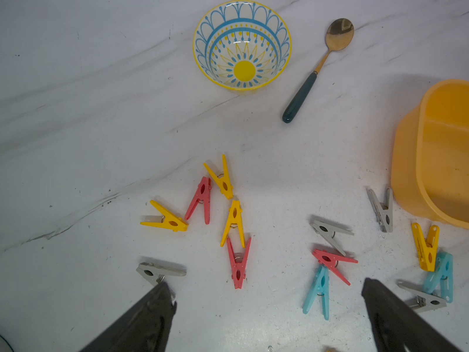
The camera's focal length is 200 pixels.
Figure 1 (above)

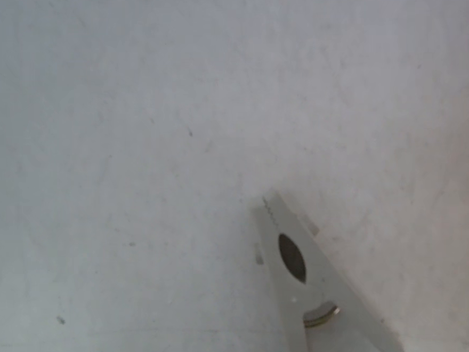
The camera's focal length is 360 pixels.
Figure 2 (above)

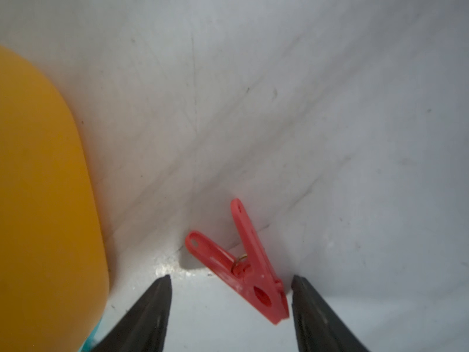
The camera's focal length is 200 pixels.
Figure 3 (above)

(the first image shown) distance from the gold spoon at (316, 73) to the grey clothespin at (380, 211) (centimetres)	20
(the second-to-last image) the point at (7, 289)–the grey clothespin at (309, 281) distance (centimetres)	8
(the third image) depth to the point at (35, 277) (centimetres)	6
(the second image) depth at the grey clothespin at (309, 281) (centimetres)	9
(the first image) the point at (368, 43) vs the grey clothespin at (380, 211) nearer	grey clothespin at (380, 211)
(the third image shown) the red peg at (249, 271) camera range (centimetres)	9
